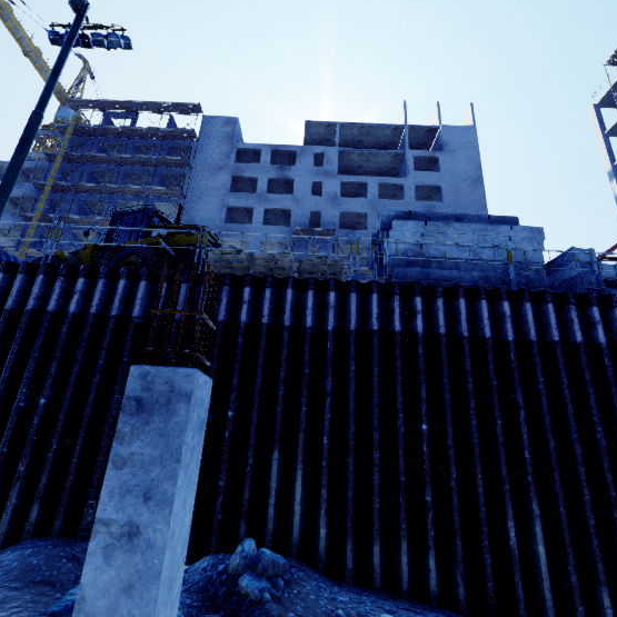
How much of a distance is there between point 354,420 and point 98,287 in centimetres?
664

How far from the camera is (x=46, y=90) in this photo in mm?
11757

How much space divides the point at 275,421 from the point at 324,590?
290cm

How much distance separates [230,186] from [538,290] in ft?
117

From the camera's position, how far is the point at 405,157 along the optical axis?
135 ft

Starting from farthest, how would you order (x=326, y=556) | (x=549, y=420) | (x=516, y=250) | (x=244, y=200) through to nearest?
(x=244, y=200)
(x=516, y=250)
(x=549, y=420)
(x=326, y=556)

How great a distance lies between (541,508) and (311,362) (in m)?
5.24

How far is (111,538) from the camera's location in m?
2.72

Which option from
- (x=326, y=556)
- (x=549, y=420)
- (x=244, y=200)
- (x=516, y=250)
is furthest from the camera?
(x=244, y=200)

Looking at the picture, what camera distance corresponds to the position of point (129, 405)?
3.09m

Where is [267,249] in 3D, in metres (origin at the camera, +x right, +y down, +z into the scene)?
(-4.55, -6.48, 39.12)

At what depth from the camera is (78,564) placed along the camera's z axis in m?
5.84

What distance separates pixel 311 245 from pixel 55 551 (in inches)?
1286

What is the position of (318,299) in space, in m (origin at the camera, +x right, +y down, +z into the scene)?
(0.23, -0.21, 8.43)

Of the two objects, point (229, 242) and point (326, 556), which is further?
point (229, 242)

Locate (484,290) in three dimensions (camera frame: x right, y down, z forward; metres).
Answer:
(4.09, -0.41, 8.40)

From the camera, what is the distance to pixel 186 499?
123 inches

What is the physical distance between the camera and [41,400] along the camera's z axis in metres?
7.38

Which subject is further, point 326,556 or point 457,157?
point 457,157

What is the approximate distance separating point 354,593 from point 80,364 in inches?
276

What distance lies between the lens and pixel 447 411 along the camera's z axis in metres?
7.39

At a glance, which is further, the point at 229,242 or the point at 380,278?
the point at 229,242

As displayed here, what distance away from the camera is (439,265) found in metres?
9.45
